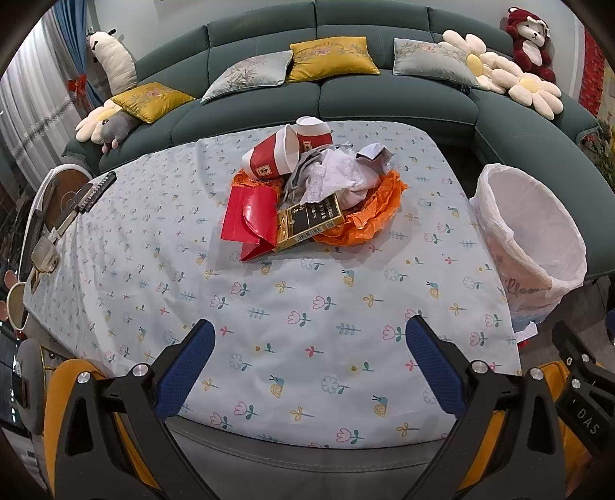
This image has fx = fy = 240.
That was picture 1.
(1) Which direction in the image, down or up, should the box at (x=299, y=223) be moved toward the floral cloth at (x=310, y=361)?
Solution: Down
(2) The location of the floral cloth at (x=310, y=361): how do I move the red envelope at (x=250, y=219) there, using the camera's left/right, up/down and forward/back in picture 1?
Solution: 2.7 inches to the right; 5.6 inches down; 2.4 inches back
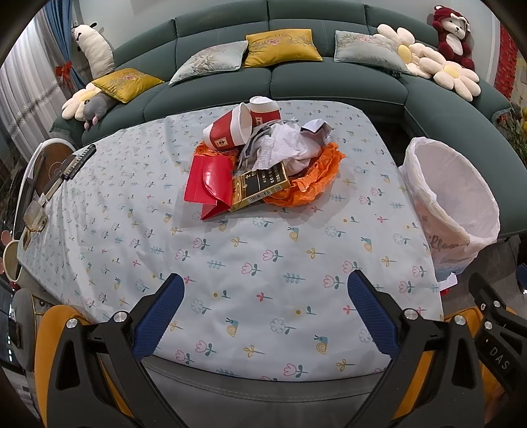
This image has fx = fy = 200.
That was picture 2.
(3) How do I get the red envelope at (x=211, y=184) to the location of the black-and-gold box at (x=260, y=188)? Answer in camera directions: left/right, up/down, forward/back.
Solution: 2.6 inches to the right; 0.2 inches down; 0.2 inches forward
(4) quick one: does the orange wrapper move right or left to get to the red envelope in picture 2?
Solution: Left
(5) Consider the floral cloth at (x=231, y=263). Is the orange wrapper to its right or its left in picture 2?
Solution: Right
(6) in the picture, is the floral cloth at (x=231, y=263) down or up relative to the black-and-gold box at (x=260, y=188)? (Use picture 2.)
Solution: Down
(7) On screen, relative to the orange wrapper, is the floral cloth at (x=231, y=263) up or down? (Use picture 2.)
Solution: Down
